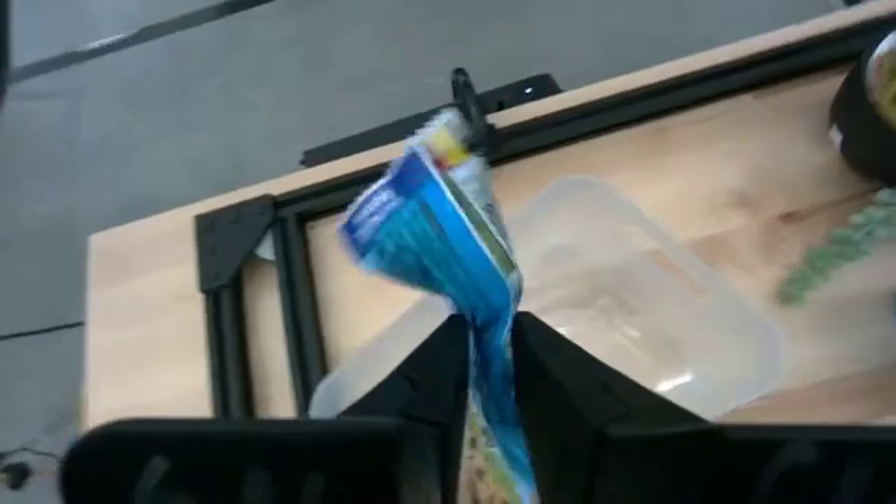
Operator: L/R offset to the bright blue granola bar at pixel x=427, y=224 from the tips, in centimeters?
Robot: 1.5 cm to the left, approximately.
